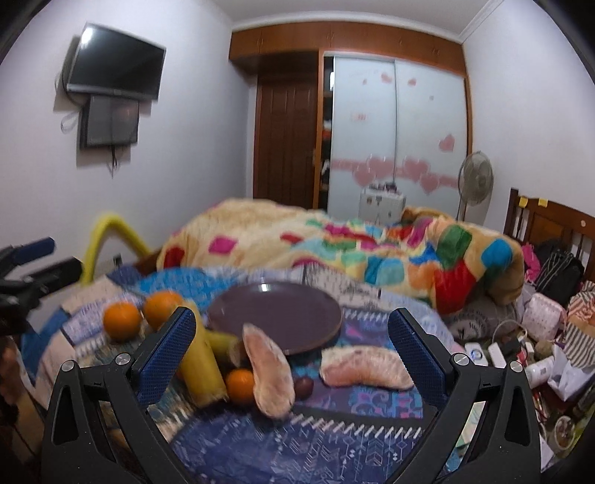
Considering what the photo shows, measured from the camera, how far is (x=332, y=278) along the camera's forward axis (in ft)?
1.778

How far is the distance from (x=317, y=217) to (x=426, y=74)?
1984 mm

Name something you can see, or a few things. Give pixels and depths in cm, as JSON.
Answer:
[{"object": "fan", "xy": [476, 179], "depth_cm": 125.3}, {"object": "dark purple plate", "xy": [275, 317], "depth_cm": 33.6}, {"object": "small dark fruit", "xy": [303, 387], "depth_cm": 20.1}, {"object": "colourful quilt", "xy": [335, 246], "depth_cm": 77.7}]

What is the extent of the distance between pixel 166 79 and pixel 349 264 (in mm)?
1784

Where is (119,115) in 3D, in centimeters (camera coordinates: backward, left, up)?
(-87.4, 97.5, 75.1)

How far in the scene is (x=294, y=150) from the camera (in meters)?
2.634

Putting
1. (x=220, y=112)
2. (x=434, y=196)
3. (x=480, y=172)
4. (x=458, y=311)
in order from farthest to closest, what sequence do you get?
(x=220, y=112) > (x=434, y=196) > (x=480, y=172) > (x=458, y=311)

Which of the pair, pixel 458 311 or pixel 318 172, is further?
pixel 318 172

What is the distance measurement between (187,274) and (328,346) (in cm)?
33.3

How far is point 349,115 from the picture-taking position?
6.109 feet

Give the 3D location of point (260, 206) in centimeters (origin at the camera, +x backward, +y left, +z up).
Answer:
(-104.8, 14.2, 18.6)

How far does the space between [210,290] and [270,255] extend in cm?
29.0

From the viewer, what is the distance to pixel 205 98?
5.670 feet

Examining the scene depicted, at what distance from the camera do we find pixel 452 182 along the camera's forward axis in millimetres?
1741

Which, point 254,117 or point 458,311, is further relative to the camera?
point 254,117

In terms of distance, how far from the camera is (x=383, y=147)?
6.119 feet

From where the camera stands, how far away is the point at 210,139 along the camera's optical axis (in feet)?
6.468

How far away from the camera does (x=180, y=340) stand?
9.1 cm
